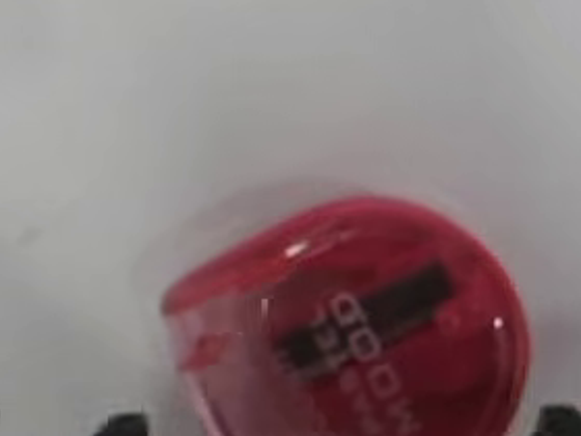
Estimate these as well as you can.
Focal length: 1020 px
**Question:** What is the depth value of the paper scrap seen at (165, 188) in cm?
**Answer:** Paper scrap not visible

